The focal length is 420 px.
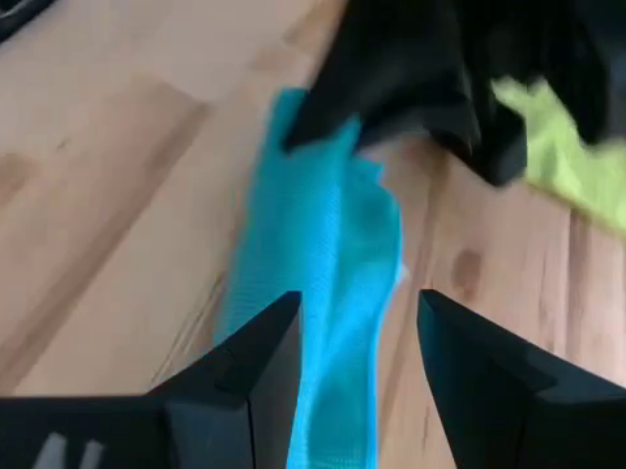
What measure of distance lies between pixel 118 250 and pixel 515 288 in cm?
20.2

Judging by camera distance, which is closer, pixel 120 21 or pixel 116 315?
pixel 116 315

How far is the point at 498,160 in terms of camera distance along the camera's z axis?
0.558 feet

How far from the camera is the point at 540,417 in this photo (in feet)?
0.183

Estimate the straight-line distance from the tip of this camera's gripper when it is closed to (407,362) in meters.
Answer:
0.098

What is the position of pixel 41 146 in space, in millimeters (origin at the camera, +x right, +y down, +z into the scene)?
(-116, -38, 182)

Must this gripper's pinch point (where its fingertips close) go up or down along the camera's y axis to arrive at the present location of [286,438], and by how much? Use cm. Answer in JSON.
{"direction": "down", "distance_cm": 2.1}

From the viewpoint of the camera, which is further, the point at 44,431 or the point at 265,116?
the point at 265,116

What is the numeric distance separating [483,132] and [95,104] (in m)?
0.174

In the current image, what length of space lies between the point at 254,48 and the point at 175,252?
136 mm

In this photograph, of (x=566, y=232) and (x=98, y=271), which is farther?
(x=566, y=232)

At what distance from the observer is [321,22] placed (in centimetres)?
27.6

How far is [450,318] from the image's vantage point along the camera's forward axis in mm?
86

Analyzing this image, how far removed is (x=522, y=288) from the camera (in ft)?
0.767

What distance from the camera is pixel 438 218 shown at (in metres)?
0.237

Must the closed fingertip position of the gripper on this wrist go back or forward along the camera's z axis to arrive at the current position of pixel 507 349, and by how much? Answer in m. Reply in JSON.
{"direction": "back", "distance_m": 0.038}

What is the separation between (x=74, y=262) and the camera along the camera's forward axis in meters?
0.166

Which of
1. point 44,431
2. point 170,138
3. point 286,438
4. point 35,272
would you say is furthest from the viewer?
point 170,138

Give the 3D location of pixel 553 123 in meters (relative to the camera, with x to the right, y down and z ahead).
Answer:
(0.169, -0.078, 0.292)

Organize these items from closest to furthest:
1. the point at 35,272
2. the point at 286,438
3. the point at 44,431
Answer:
the point at 44,431 → the point at 286,438 → the point at 35,272

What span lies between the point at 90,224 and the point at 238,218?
0.061 metres

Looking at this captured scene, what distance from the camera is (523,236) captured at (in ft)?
0.825

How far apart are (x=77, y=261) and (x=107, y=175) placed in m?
0.041

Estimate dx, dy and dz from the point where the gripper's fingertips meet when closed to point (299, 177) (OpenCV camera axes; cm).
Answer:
(-1.7, -3.8, 3.6)

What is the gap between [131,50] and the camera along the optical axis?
21.8cm

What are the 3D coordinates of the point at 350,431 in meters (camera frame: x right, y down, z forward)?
(0.015, 0.077, 0.165)

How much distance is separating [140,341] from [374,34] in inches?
5.44
